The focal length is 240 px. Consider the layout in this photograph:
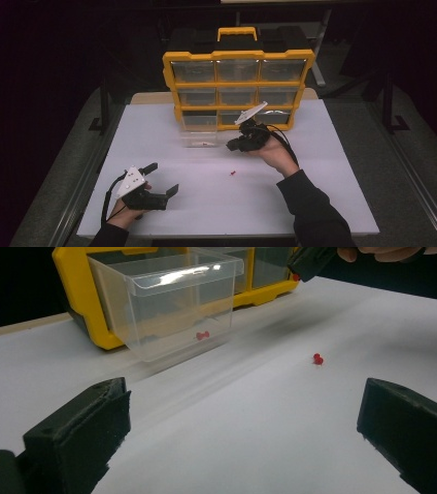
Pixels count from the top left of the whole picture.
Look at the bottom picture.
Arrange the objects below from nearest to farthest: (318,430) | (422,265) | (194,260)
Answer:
1. (318,430)
2. (194,260)
3. (422,265)

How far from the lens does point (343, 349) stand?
0.972 ft

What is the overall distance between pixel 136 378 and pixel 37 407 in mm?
87

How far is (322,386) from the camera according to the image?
0.24 metres

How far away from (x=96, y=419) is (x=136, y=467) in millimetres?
111

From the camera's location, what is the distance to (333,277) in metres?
0.57

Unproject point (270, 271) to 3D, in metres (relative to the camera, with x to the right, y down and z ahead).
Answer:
(0.093, -0.176, 0.416)

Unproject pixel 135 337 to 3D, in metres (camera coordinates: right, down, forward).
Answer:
(-0.077, -0.031, 0.219)

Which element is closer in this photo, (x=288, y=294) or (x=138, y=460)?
(x=138, y=460)

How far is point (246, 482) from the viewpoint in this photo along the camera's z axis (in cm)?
15.6

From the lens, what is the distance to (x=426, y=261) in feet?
1.48

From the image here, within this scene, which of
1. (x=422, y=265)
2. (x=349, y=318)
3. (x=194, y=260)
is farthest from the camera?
(x=422, y=265)

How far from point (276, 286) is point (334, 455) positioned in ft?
1.11

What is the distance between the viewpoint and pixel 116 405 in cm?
7.8

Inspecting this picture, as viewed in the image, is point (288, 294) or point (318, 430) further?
point (288, 294)

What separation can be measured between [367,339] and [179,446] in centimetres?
28.9

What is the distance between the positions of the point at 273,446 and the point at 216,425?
0.161 ft

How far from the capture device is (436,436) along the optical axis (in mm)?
63

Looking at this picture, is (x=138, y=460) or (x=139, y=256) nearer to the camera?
(x=138, y=460)

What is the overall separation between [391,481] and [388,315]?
32.9 cm

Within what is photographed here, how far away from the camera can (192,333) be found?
251 mm

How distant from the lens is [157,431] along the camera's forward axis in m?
0.19

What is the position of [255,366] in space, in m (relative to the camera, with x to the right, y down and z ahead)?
(0.042, -0.004, 0.264)
